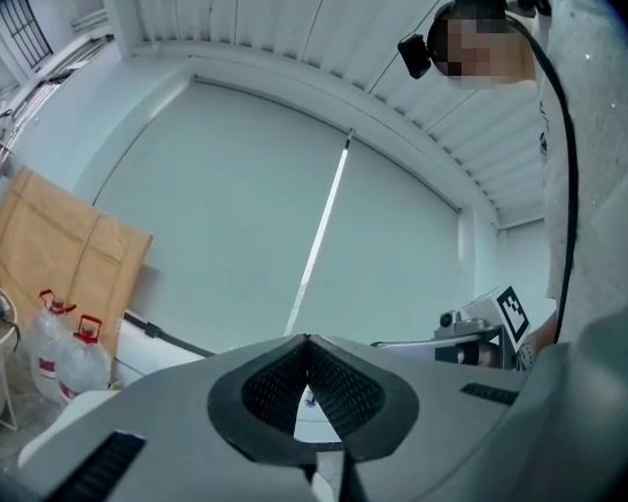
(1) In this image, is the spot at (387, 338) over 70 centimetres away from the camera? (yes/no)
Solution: Yes.
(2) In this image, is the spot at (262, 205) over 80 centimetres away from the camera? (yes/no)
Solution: Yes.
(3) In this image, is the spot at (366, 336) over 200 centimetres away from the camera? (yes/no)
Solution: No.
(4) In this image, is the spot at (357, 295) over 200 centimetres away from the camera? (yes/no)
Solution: No.
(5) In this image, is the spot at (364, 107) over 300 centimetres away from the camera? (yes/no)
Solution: No.
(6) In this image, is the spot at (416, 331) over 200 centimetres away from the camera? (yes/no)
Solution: No.
